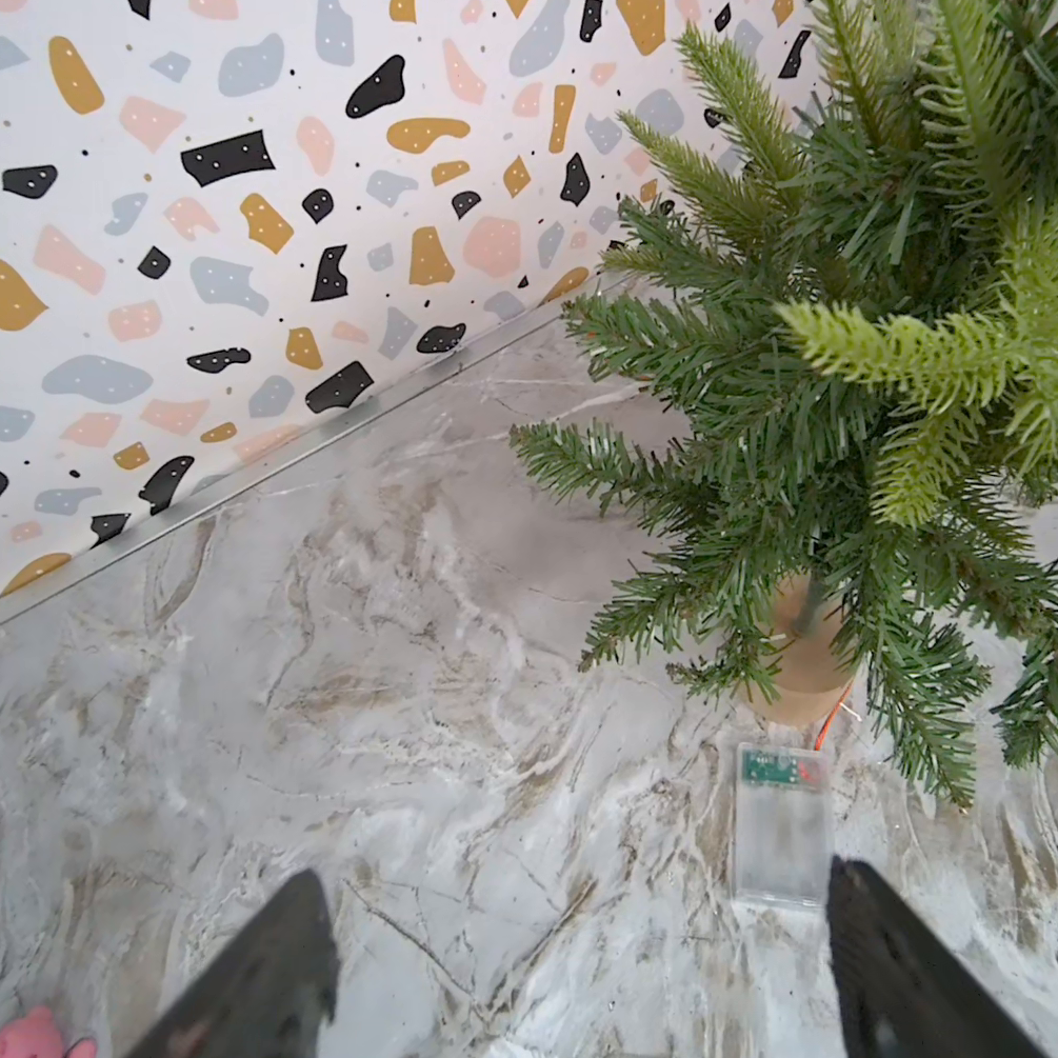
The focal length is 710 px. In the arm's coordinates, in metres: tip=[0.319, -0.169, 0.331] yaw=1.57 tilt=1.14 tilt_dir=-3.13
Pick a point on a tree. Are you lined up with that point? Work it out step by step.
Tree: at (958, 319)
Where the gripper would land, going straight down: (610, 1050)
Gap right in the image ≈ 0.084 m
Gap up in the image ≈ 0.108 m
Image right, in the arm's axes = (cos(yaw), sin(yaw)) = (cos(1.57), sin(1.57)) = (0.001, 1.000)
Image up, in the arm's axes = (-sin(yaw), cos(yaw)) = (-1.000, 0.001)
Move = gap right × image right + gap up × image up = 0.084 × (0.001, 1.000) + 0.108 × (-1.000, 0.001) = (-0.108, 0.084) m
Target = tip + move = (0.319, -0.169) + (-0.108, 0.084) = (0.211, -0.085) m
Distance to move = √((-0.108)² + 0.084²) = 0.137 m
Lined up (within 0.02 m)? 0.137 ≥ 0.02, so no
